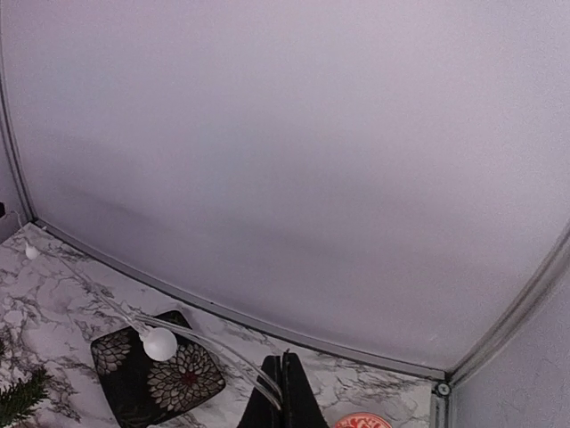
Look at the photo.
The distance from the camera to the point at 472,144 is 311 mm.
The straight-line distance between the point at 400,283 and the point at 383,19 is 372 mm.
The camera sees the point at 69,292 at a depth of 553 mm.
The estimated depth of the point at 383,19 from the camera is 276 mm.
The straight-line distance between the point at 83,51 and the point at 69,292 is 494 mm.
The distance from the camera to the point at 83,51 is 411 mm.
